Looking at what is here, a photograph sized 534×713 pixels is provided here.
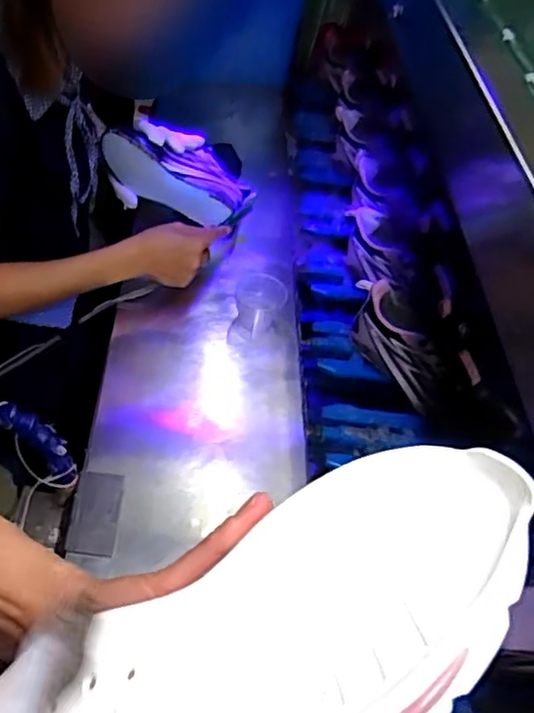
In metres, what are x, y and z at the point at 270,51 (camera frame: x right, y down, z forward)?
(-0.002, -0.550, 1.116)

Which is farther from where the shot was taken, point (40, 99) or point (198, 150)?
point (198, 150)

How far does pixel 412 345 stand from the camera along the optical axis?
788 mm

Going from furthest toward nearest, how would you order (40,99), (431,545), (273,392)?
(273,392) > (40,99) > (431,545)

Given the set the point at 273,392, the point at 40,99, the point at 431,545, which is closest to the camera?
the point at 431,545

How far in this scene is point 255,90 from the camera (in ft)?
3.853

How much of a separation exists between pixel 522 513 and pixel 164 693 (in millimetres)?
148

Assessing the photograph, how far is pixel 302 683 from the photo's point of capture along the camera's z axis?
0.239 meters

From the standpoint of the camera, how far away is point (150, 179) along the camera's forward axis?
857mm

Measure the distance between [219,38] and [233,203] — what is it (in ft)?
1.040

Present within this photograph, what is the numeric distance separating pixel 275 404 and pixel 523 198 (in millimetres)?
435

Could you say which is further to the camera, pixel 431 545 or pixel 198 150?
pixel 198 150

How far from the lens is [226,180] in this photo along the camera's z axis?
2.925 ft

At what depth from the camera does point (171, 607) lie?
0.875 feet

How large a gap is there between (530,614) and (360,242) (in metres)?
0.488

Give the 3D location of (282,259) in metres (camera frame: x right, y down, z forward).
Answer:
(0.014, -0.142, 0.904)

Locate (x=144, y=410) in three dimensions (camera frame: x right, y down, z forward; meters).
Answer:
(-0.146, 0.058, 0.716)

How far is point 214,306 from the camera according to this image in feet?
2.634

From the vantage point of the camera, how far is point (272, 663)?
246 mm

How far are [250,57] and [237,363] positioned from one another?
65.3 centimetres

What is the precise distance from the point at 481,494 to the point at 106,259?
0.565m

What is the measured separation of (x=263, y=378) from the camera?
2.487 feet
